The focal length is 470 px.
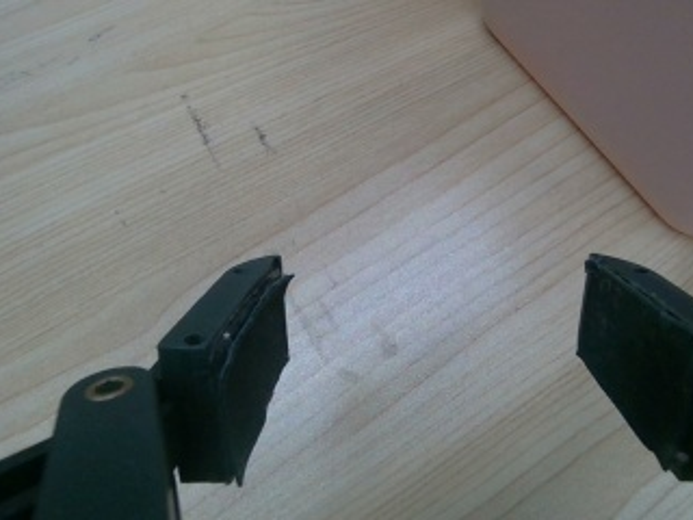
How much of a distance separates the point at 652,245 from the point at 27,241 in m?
0.24

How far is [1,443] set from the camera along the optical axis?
0.17 m

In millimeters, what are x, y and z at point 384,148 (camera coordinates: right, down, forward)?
(16, -45, 190)

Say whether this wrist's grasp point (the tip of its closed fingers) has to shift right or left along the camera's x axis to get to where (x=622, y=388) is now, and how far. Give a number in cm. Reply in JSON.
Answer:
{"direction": "right", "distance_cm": 3.3}

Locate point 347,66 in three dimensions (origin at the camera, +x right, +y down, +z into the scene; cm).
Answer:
(0.1, -8.5, 20.6)

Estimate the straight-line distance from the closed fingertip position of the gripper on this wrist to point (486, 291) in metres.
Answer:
0.06

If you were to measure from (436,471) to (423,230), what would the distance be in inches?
3.29

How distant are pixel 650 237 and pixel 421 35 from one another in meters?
0.13

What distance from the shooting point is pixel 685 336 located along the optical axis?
0.219 ft

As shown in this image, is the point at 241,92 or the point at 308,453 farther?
the point at 241,92

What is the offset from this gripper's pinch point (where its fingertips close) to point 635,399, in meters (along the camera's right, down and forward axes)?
(0.033, 0.018, -0.032)

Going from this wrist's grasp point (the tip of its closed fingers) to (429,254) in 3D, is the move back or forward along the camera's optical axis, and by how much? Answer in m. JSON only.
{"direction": "forward", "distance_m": 0.060}

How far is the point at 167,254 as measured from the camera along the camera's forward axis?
183 millimetres

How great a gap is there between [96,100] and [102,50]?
0.091 ft

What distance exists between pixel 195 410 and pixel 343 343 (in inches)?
3.81

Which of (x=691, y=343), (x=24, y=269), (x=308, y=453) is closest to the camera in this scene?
(x=691, y=343)

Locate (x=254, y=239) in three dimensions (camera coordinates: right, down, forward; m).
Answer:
(-0.034, -0.008, 0.182)

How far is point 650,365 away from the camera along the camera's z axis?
0.248 feet

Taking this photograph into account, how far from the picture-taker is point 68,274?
0.606 feet

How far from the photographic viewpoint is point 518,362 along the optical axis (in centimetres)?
15.6

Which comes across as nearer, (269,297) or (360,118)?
(269,297)

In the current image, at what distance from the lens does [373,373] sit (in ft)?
0.53

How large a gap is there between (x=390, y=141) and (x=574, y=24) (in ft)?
0.26

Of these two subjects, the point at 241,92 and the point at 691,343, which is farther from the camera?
the point at 241,92

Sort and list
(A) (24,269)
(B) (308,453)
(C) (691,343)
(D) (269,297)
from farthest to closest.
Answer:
1. (A) (24,269)
2. (B) (308,453)
3. (D) (269,297)
4. (C) (691,343)

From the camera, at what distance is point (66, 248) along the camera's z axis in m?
0.19

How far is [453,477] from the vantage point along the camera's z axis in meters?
0.15
